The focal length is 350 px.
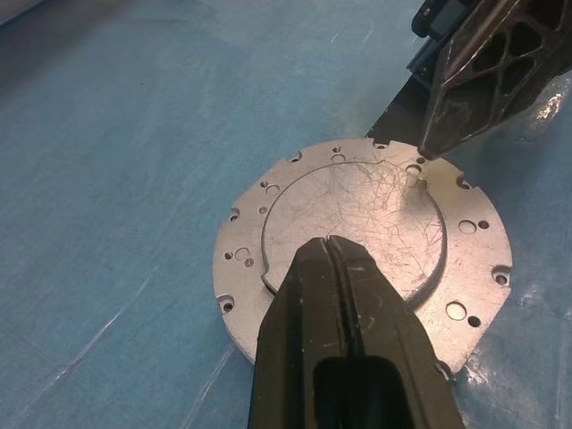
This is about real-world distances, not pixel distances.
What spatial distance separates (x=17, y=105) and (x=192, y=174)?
0.213 metres

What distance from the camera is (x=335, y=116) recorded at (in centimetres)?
21.9

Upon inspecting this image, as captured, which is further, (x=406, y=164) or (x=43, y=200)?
(x=43, y=200)

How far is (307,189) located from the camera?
0.423 ft

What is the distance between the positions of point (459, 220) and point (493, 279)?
2.1cm

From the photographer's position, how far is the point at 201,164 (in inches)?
8.48

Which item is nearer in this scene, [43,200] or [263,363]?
[263,363]

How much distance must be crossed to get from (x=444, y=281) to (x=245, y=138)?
0.156 meters

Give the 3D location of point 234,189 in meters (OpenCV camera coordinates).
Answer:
(-0.031, -0.016, 0.198)

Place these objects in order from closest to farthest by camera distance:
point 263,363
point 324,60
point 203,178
point 263,363 → point 203,178 → point 324,60

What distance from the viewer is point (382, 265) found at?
10.6cm

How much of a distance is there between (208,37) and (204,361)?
0.918 ft

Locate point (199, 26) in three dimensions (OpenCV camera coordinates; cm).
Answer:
(-8.5, -18.1, 32.6)

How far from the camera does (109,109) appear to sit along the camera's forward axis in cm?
27.1

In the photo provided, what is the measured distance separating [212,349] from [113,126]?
0.193m

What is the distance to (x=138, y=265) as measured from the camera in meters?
0.179

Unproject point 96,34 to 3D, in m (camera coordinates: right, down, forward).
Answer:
(-0.203, -0.192, 0.358)

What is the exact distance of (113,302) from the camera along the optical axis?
0.169 meters

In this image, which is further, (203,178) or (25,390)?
(203,178)

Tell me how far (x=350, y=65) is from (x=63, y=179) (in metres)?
0.213

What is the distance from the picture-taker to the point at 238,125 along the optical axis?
0.230 m

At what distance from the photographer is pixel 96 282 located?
17.7 cm

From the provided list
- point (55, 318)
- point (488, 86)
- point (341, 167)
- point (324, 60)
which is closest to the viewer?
point (488, 86)
